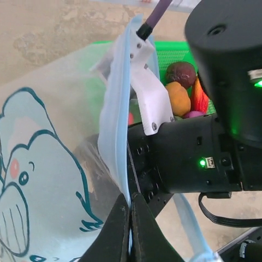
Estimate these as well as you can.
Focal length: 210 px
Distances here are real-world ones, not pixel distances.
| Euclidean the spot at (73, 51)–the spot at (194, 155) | 446 mm |
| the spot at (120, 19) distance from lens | 594 mm |
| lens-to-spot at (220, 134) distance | 132 mm |
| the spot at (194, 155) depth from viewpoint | 140 mm |
